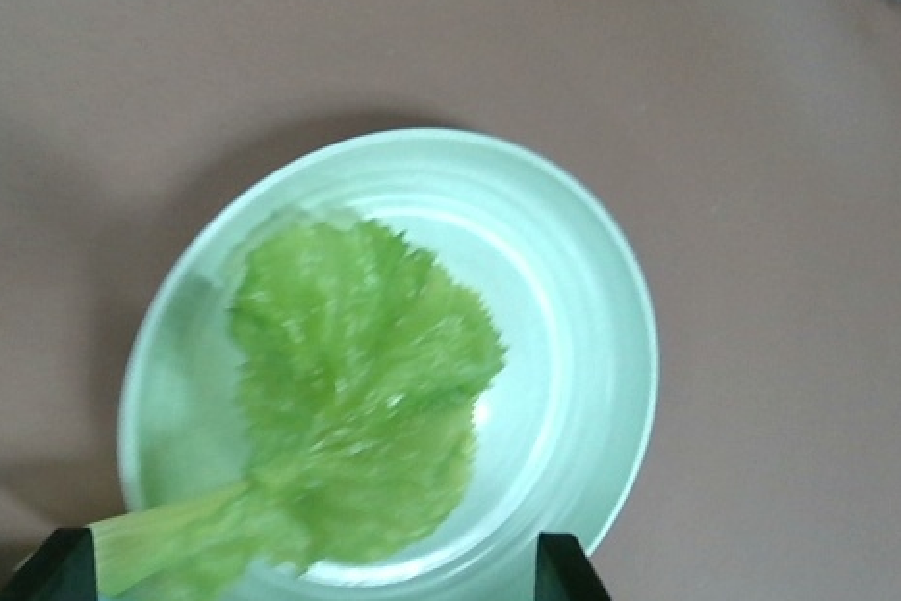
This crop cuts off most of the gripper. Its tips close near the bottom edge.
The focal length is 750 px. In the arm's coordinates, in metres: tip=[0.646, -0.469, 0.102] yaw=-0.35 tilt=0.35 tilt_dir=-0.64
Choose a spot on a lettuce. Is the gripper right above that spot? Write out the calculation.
Lettuce: pixel (359, 390)
Spot straight below the gripper: (243, 436)
Gap right in the picture ≈ 0.037 m
Gap up in the picture ≈ 0.015 m
Picture right, in the arm's axes = (cos(yaw), sin(yaw)) = (cos(-0.35), sin(-0.35)) = (0.939, -0.343)
Picture up, in the arm's axes = (-sin(yaw), cos(yaw)) = (0.343, 0.939)
Move = gap right × picture right + gap up × picture up = 0.037 × (0.939, -0.343) + 0.015 × (0.343, 0.939) = (0.040, 0.001) m
Goal = tip + move = (0.646, -0.469) + (0.040, 0.001) = (0.686, -0.468) m
Distance to move = √(0.040² + 0.001²) = 0.040 m
Lined up (within 0.02 m)? 0.040 ≥ 0.02, so no
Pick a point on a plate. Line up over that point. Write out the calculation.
Plate: pixel (590, 303)
Spot straight below the gripper: (243, 436)
Gap right in the picture ≈ 0.130 m
Gap up in the picture ≈ 0.034 m
Picture right, in the arm's axes = (cos(yaw), sin(yaw)) = (cos(-0.35), sin(-0.35)) = (0.939, -0.343)
Picture up, in the arm's axes = (-sin(yaw), cos(yaw)) = (0.343, 0.939)
Move = gap right × picture right + gap up × picture up = 0.130 × (0.939, -0.343) + 0.034 × (0.343, 0.939) = (0.134, -0.013) m
Goal = tip + move = (0.646, -0.469) + (0.134, -0.013) = (0.780, -0.482) m
Distance to move = √(0.134² + (-0.013)²) = 0.135 m
Already lined up (within 0.02 m)? 0.135 ≥ 0.02, so no
